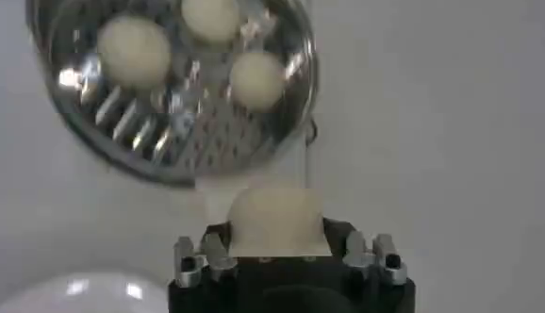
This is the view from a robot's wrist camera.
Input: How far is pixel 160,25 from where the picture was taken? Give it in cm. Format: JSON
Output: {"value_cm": 37.0}
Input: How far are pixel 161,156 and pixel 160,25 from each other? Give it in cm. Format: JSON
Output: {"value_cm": 16.4}
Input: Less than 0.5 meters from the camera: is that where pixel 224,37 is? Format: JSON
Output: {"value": true}
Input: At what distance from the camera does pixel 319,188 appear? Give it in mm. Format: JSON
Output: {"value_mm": 590}
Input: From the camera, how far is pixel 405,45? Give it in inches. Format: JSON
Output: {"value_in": 29.4}
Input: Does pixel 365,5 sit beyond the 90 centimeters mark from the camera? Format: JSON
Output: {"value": false}
